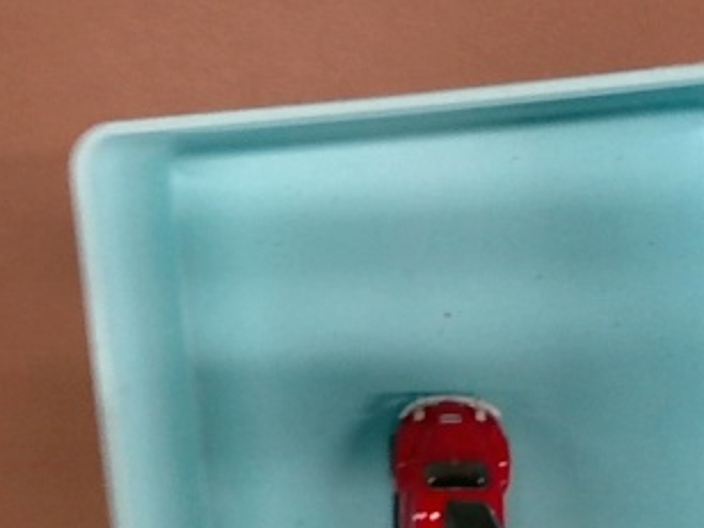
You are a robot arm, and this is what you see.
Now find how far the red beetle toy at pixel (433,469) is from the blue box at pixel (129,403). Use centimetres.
~11.9 cm

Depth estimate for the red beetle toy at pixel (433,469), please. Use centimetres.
~34.0 cm

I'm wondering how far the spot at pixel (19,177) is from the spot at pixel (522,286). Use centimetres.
~21.3 cm

